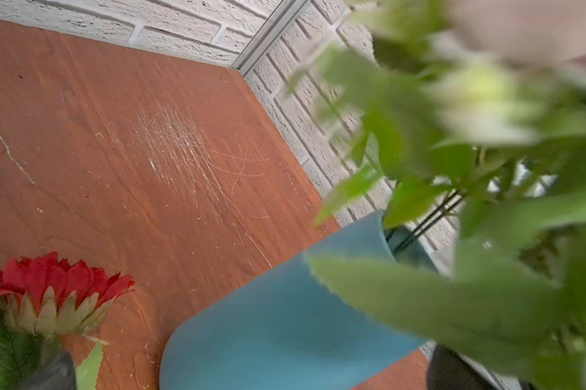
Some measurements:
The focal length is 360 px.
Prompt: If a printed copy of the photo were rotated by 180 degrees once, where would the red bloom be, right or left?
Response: Right

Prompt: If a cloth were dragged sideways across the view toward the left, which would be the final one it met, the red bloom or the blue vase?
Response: The red bloom

